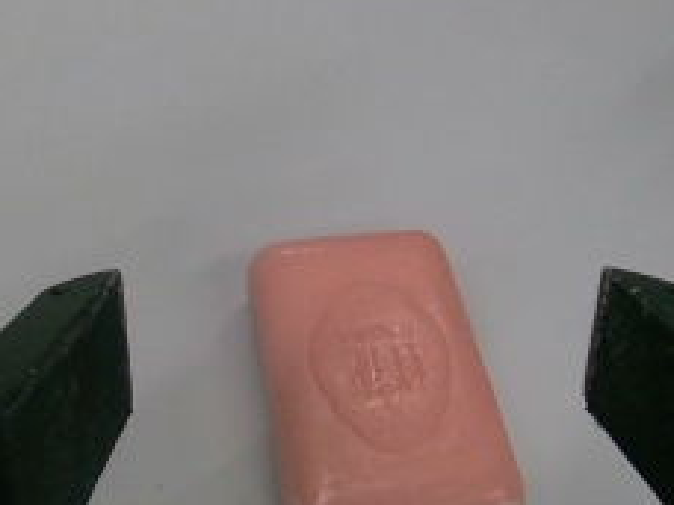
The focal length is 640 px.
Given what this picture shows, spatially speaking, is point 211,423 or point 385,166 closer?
point 211,423

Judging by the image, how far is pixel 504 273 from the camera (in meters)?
0.20

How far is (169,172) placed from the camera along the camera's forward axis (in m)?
0.21

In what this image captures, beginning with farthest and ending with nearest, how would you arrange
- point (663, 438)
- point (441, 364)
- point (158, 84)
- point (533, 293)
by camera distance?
point (158, 84) > point (533, 293) > point (441, 364) > point (663, 438)

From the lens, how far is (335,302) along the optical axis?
16.0 centimetres

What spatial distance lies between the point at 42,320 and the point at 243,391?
0.10 meters

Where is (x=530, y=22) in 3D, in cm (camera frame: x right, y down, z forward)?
(7.9, -9.5, 27.4)

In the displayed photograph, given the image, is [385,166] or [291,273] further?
[385,166]

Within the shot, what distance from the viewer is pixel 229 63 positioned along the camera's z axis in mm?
239

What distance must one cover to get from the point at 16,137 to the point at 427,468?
0.17 metres

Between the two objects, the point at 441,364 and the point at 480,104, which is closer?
the point at 441,364

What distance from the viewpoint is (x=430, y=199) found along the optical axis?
0.710ft

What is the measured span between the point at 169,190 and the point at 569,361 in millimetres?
133

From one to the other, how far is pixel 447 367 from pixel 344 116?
11.1 centimetres

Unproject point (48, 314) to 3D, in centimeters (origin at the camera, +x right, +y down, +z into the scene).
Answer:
(-3.8, 0.8, 8.2)

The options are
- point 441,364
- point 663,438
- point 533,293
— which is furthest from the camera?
point 533,293

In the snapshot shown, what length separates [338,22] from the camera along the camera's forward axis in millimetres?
259

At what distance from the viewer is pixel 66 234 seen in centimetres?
19.0

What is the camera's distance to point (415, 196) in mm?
216

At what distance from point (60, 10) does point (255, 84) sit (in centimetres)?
8.4

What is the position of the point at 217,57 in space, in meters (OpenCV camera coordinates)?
(-0.045, -0.073, 0.240)

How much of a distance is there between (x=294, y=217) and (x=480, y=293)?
62mm

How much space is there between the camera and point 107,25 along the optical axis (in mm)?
242
